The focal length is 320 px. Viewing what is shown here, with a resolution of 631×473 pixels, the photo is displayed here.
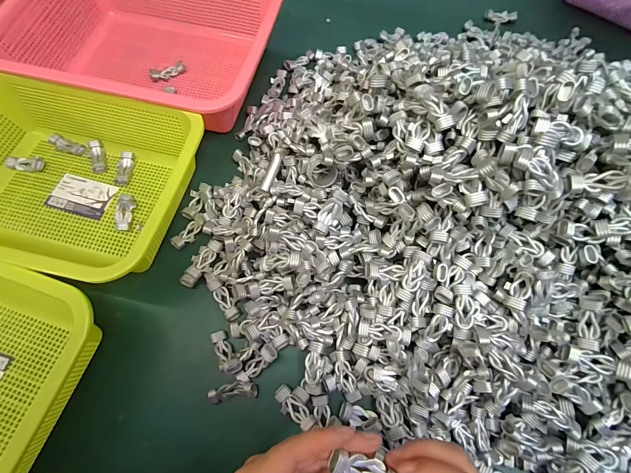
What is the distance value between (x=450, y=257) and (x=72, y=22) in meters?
0.550

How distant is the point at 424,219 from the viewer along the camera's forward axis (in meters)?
0.269

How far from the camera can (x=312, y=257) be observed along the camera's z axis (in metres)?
0.296

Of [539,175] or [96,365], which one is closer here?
[539,175]

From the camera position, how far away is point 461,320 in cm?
27.2

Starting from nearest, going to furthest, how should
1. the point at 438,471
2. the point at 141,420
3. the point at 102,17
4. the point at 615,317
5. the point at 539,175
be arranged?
the point at 438,471
the point at 539,175
the point at 615,317
the point at 141,420
the point at 102,17

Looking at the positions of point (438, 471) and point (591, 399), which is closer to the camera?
point (438, 471)

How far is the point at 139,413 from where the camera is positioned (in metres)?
0.293

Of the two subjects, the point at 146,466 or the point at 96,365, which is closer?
the point at 146,466

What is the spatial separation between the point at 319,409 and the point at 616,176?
11.68 inches

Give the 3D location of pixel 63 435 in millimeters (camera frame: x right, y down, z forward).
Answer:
(-216, 170, 278)

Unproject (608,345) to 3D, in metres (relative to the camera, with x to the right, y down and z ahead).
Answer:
(0.242, 0.090, 0.268)

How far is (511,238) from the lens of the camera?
11.34 inches

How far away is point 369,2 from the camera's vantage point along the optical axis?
47.4 cm

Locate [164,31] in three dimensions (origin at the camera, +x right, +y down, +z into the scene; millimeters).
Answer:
(-216, -292, 464)

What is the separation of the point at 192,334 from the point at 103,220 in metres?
0.161

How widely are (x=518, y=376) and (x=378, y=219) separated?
0.167 metres

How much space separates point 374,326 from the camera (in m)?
0.282

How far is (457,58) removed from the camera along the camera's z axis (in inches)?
11.91

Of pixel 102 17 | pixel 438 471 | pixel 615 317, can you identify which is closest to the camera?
pixel 438 471

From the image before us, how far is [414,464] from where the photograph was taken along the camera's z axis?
0.595ft

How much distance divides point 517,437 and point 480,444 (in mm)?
29

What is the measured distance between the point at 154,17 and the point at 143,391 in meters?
0.488
